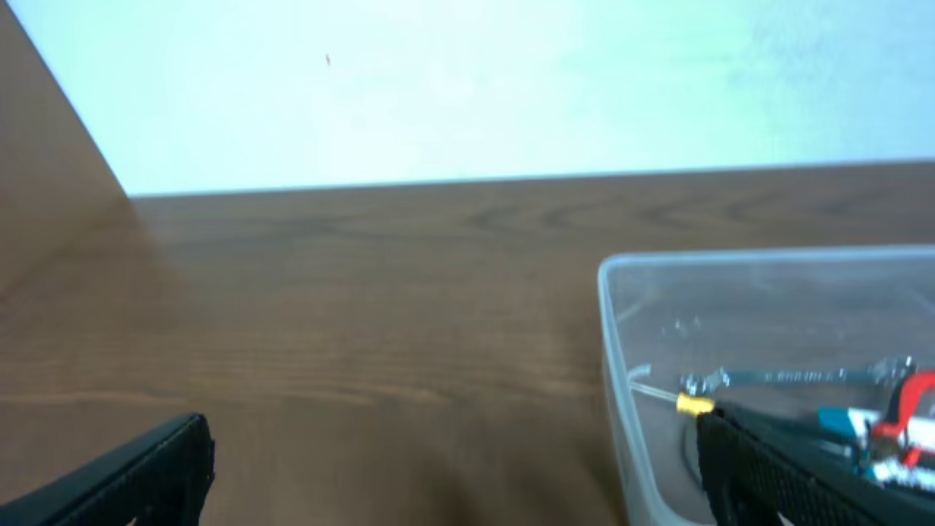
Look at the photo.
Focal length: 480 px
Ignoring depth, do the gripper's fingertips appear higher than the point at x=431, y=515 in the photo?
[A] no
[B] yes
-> [B] yes
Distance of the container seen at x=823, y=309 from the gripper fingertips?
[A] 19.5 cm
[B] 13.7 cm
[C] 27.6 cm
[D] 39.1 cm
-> [D] 39.1 cm
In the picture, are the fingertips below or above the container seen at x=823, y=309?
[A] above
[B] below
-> [B] below
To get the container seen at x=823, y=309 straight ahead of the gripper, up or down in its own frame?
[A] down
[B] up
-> [A] down
